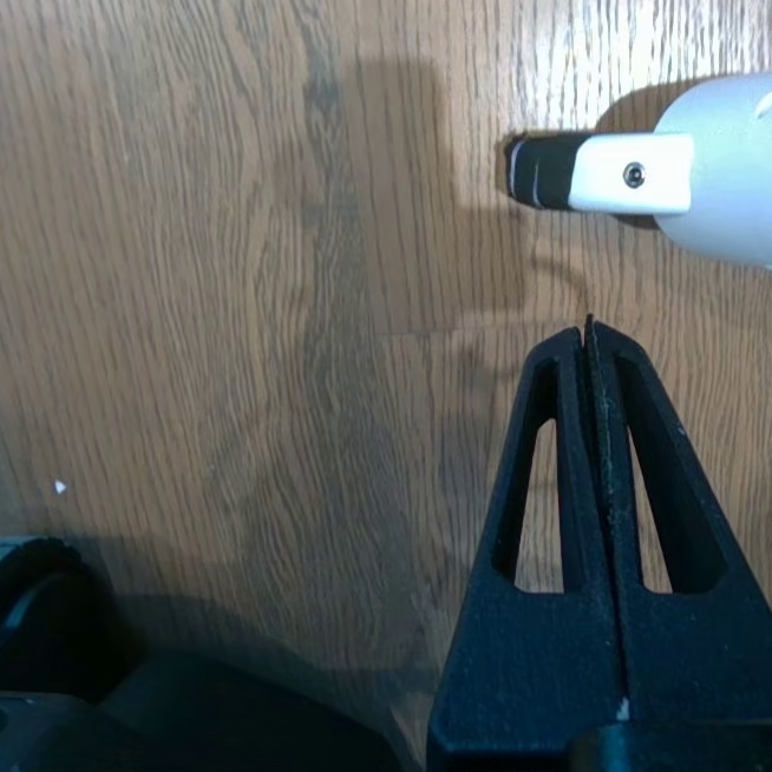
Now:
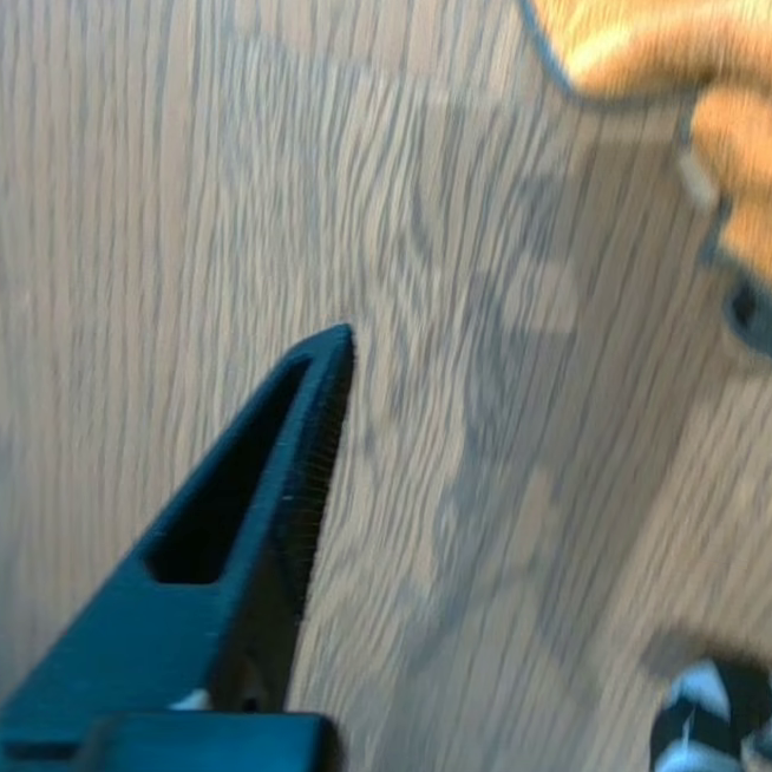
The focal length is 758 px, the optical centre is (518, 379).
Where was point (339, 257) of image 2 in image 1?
out of view
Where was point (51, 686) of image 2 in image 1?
on the gripper
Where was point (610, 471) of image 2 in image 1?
[411, 19]
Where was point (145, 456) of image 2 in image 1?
[71, 175]
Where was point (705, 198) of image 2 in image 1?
out of view
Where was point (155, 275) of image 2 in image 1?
[36, 0]
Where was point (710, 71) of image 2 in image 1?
out of view
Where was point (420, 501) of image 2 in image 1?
[290, 111]
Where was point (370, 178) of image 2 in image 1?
out of view
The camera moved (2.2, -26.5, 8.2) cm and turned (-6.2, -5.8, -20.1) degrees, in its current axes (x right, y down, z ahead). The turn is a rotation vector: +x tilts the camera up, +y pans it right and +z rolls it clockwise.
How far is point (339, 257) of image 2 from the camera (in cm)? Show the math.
Match in image 1: out of view, so can't triangulate
Depth ≈ 28.0 cm
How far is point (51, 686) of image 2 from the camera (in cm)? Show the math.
Match in image 1: it moves with the camera, so can't triangulate
Depth ≈ 6.4 cm
